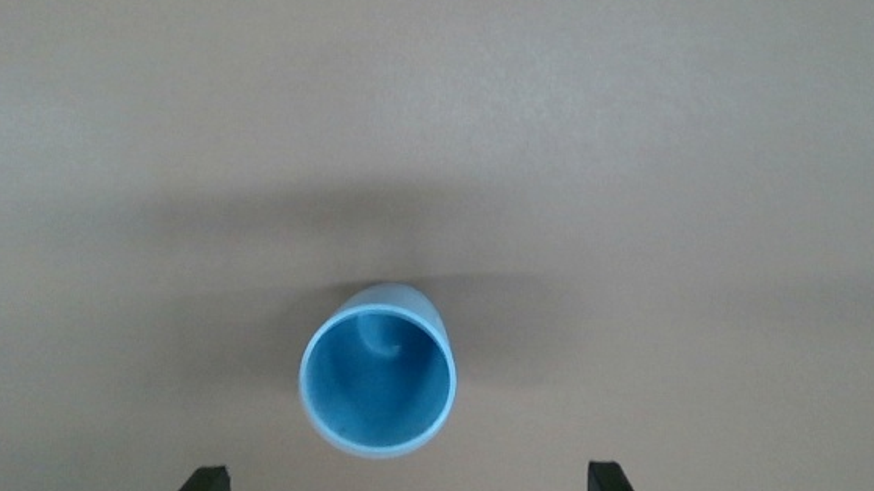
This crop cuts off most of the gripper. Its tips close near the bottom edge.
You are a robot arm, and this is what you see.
Robot self-check: advance 400 millimeters in gripper direction; still short of the light-blue cup @ 377,368? (Y/N)
Answer: N
Give me the side offset to the light-blue cup @ 377,368, measured from the fingertips.
Answer: left by 32 millimeters
